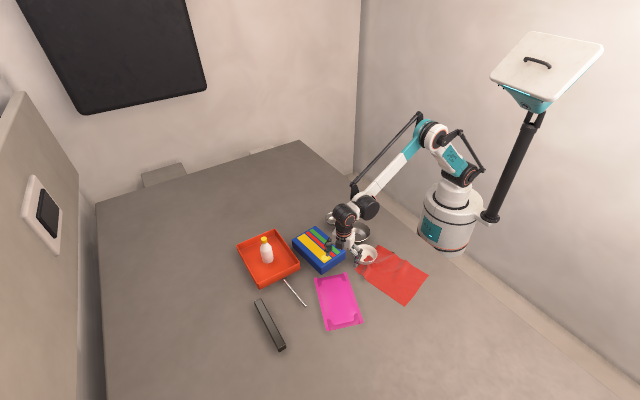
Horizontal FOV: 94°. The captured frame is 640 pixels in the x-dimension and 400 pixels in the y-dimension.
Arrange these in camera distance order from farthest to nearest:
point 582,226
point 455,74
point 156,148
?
1. point 156,148
2. point 455,74
3. point 582,226

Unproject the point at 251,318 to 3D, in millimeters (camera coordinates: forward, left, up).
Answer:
(1258, 287, -496)

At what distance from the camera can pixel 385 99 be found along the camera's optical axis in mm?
2745

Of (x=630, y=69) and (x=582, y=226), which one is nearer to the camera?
(x=630, y=69)

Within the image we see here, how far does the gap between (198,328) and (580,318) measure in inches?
90.48

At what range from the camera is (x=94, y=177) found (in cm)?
213.7

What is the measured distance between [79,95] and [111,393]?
159.3 cm

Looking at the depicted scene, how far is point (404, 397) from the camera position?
1.020 metres

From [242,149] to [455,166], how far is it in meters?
1.848

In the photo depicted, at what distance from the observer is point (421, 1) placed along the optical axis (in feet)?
6.879

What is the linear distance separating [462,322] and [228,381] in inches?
36.58

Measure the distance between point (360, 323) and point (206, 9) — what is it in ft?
6.909

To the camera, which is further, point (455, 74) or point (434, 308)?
point (455, 74)

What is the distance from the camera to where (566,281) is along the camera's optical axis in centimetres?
192.8

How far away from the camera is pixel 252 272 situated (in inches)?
56.52

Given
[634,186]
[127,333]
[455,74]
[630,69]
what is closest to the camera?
[127,333]

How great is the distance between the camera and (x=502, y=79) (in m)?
1.086

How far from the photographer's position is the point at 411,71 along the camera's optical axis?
238.4 centimetres

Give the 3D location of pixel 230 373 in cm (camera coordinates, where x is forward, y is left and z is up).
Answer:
(109.4, 32.6, -63.1)

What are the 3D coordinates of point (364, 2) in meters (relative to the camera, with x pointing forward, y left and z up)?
(2.547, -0.377, 1.673)

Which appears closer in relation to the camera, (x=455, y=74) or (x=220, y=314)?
(x=220, y=314)

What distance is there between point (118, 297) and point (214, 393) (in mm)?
666

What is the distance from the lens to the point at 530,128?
117.3 cm
